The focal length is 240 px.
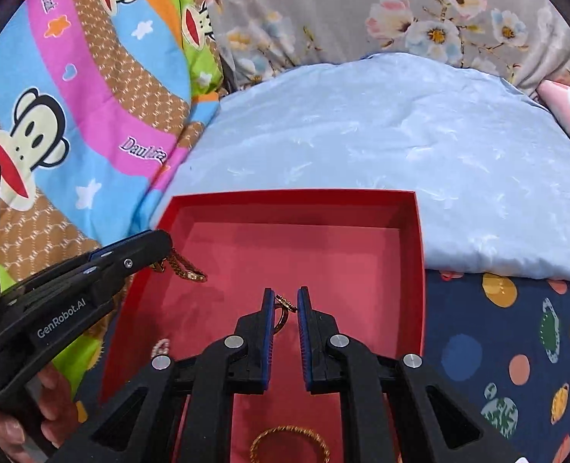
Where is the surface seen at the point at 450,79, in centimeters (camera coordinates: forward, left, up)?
(49.7, -52.3, 49.1)

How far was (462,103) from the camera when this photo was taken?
0.401 metres

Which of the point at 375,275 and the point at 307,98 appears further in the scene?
the point at 307,98

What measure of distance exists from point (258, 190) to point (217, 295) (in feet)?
0.344

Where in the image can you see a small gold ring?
[283, 309]

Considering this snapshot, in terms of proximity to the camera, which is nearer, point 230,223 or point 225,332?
point 225,332

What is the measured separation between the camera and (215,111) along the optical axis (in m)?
0.571

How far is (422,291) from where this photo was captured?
121mm

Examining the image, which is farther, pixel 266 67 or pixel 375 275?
pixel 266 67

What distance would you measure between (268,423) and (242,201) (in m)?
0.196

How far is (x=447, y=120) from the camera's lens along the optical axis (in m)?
0.339

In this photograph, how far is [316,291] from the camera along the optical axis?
0.626ft

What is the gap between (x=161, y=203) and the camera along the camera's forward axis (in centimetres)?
33.0

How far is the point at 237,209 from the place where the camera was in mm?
234

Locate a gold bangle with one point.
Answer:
[289,451]

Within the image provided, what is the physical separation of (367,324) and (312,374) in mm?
119

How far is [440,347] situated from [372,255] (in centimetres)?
10.4

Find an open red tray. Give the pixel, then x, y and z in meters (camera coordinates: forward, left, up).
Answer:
(285, 196), at (0.202, -0.001, 0.030)

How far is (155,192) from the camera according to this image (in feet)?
1.092

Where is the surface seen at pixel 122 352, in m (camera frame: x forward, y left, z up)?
(0.166, 0.157, -0.114)

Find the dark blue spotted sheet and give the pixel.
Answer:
(515, 344)
